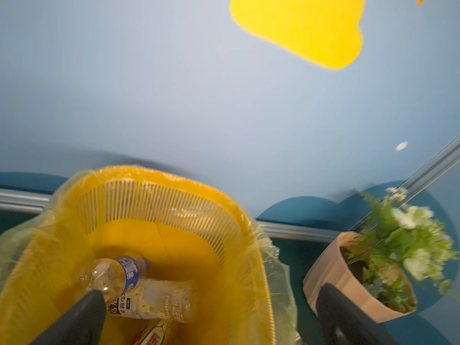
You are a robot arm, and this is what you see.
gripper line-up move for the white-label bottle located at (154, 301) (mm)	left by 79, then down by 217
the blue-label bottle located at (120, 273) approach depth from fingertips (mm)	148
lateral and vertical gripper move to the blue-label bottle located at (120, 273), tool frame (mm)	left by 119, then down by 158
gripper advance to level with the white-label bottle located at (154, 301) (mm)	149
